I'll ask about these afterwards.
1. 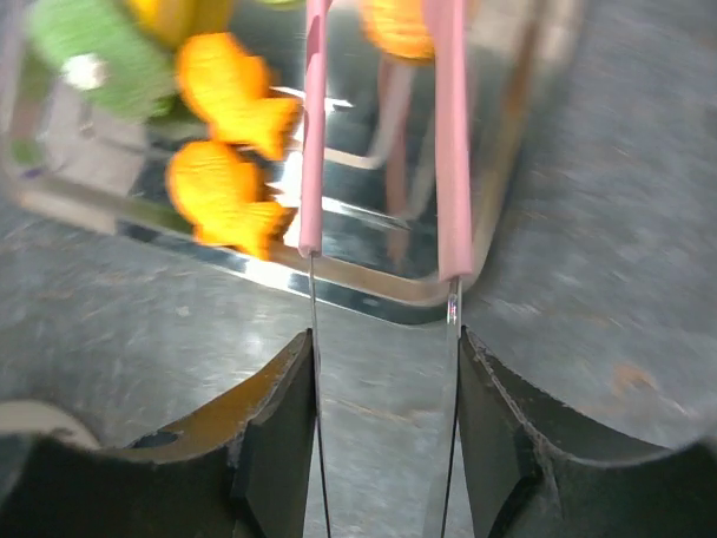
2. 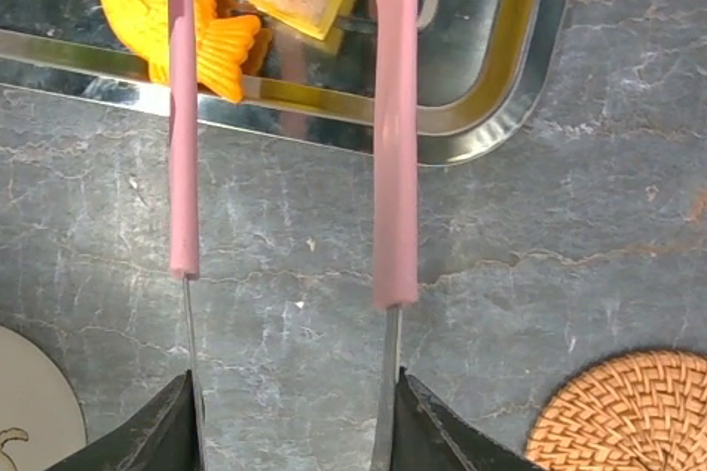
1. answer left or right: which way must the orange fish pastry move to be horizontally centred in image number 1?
Right
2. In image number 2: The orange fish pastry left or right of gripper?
Left
